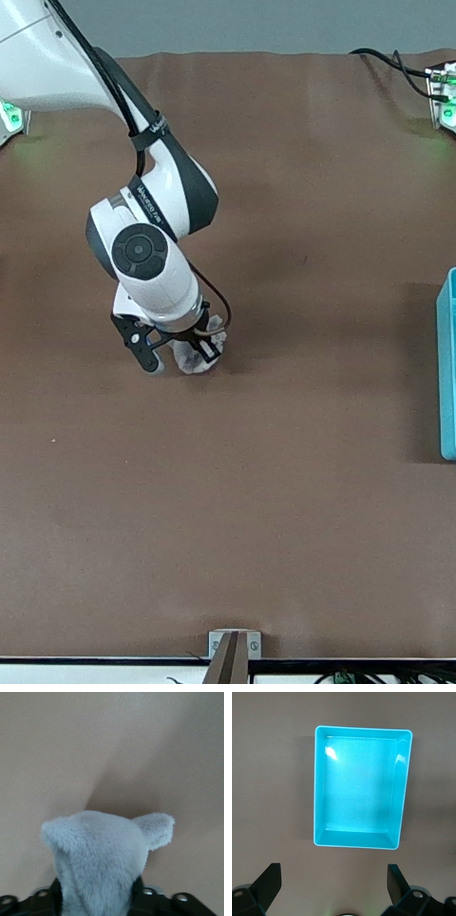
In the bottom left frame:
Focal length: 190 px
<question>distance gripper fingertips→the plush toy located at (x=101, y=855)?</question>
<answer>Approximately 0.054m</answer>
